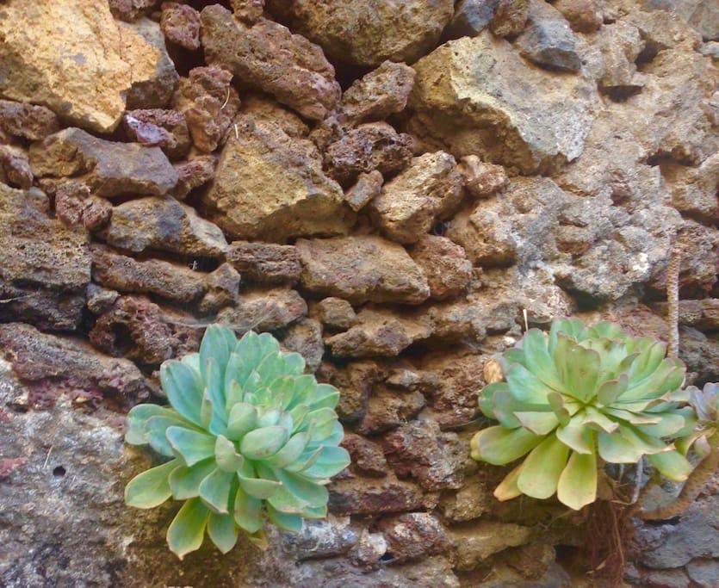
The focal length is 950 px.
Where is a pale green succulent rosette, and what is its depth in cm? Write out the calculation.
Location: (237, 441)
Opposite edges: (168, 542), (302, 358)
Size in pixels = √((302 - 168)² + (542 - 358)²) = 228 px
True size ≈ 17.2 cm
Distance from the camera = focal length × true size / size in pixels = 950 × 17.2 / 228 = 71.7 cm
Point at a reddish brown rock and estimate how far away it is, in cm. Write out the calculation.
Location: (102, 164)
Opposite edges: (30, 150), (176, 179)
Size in pixels = √((176 - 30)² + (179 - 150)²) = 149 px
True size ≈ 12.5 cm
Distance from the camera = focal length × true size / size in pixels = 950 × 12.5 / 149 = 79.7 cm
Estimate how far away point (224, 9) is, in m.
0.878
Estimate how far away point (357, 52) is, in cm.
94.7
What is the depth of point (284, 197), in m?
0.870
